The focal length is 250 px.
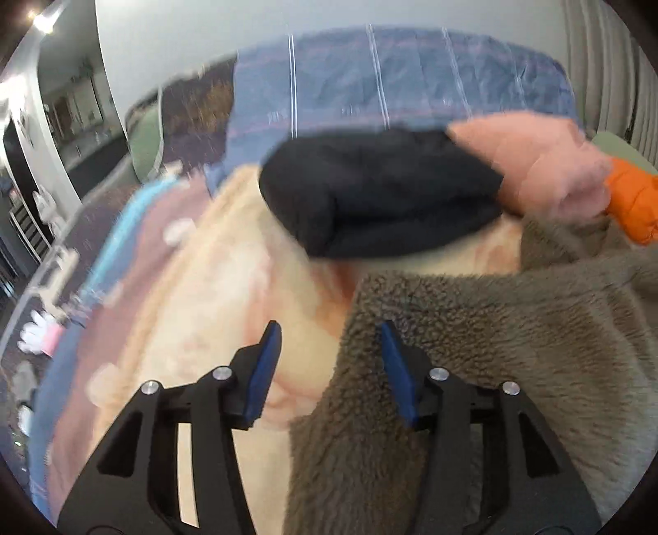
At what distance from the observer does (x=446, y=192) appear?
206 mm

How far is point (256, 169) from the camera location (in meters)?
0.59

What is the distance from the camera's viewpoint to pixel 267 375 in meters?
0.09

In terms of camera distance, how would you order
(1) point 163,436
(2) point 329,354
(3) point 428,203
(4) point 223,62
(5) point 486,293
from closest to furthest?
(1) point 163,436 → (5) point 486,293 → (2) point 329,354 → (3) point 428,203 → (4) point 223,62

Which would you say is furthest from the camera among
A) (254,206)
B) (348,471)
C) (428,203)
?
(254,206)

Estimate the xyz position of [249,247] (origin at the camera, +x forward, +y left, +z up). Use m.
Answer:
(0.316, 0.101, 0.018)

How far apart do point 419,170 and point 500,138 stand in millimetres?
168

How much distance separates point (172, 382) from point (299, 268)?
172 mm

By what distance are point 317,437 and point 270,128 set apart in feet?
2.78

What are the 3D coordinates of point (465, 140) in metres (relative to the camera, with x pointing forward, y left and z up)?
(0.299, -0.198, 0.174)

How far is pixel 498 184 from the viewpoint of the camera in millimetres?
229

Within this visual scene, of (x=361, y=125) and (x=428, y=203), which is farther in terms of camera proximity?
(x=361, y=125)

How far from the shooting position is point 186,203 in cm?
47.6

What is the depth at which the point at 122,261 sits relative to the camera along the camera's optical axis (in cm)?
37.0

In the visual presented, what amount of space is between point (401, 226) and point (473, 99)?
86.5 centimetres

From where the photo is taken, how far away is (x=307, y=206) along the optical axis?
193mm

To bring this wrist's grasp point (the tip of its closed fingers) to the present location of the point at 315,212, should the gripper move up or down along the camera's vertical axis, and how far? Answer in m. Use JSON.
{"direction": "up", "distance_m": 0.071}

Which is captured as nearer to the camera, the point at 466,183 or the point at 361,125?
the point at 466,183

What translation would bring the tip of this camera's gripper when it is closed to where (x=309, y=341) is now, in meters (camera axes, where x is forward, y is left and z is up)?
(0.059, 0.014, -0.026)

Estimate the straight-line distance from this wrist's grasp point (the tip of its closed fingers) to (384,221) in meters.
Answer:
0.10

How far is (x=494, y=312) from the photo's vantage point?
112 mm

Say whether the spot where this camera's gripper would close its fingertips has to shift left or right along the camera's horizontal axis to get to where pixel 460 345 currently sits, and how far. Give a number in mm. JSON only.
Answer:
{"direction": "right", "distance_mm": 64}

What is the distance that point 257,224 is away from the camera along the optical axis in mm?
361

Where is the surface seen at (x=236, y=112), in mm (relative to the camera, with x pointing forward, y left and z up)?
(757, 328, 532)

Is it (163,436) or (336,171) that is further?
(336,171)

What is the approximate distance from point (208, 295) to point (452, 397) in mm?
271

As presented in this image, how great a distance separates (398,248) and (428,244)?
0.105 feet
